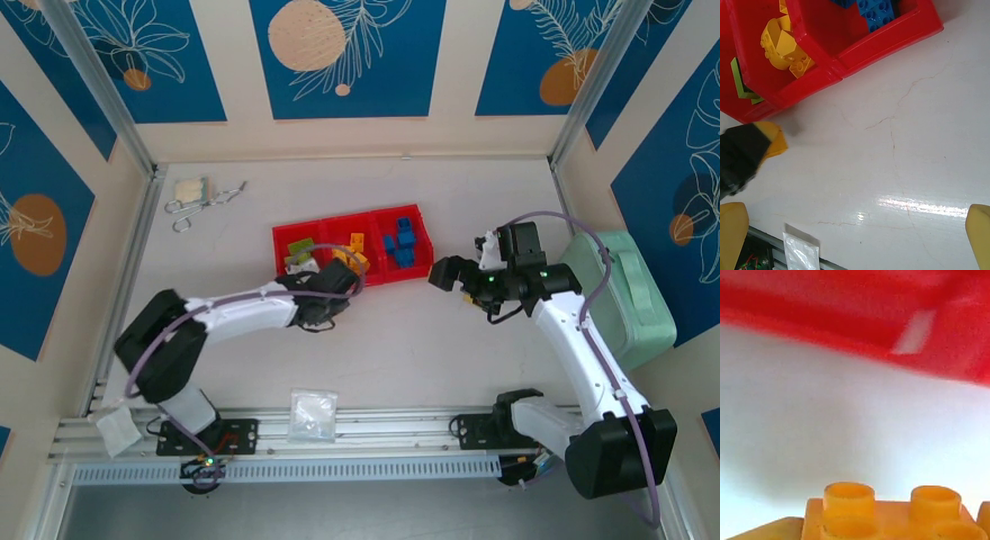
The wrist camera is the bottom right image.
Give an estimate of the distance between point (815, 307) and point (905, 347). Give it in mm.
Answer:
My estimate is 20mm.
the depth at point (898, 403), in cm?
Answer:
14.0cm, roughly.
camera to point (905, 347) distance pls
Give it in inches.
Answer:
Somewhere near 4.0in.
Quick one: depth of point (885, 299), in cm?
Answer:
Somewhere near 9.2cm.
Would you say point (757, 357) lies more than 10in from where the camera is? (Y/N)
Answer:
N
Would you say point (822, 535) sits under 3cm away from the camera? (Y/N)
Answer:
N
